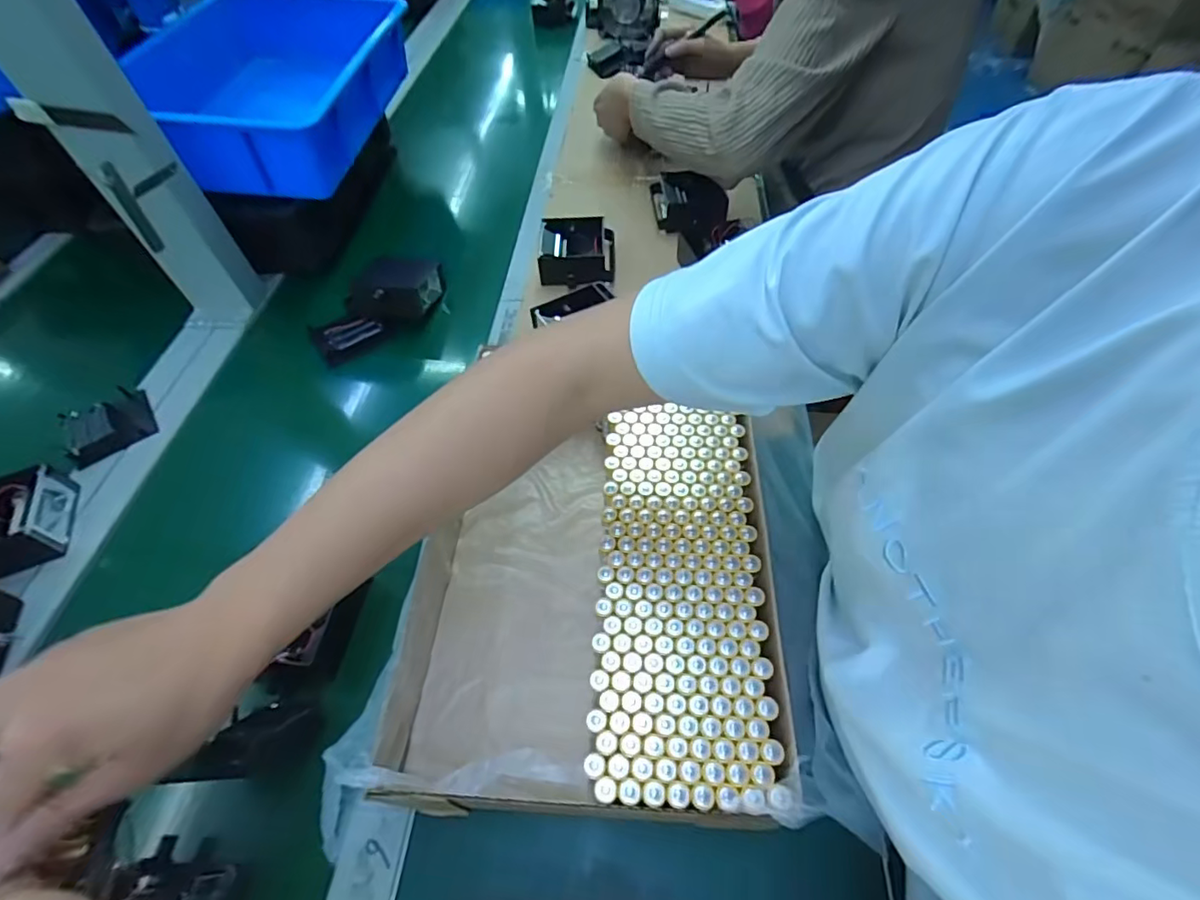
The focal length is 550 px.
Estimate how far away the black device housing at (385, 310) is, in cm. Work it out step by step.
Edges: (310, 334), (442, 271)
Real span ≈ 17.0 cm
Span in pixels = √((442 − 310)² + (334 − 271)²) = 146 px
Distance from the camera = focal length × real span ÷ span in pixels = 550 × 17.0 ÷ 146 = 64.0 cm
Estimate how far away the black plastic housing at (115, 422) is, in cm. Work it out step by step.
Edges: (65, 447), (150, 404)
Real span ≈ 10.0 cm
Span in pixels = √((150 − 65)² + (447 − 404)²) = 95 px
Distance from the camera = focal length × real span ÷ span in pixels = 550 × 10.0 ÷ 95 = 57.9 cm
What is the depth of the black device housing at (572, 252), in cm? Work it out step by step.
Edges: (538, 256), (615, 256)
Real span ≈ 9.5 cm
Span in pixels = 615 − 538 = 77 px
Distance from the camera = focal length × real span ÷ span in pixels = 550 × 9.5 ÷ 77 = 67.9 cm
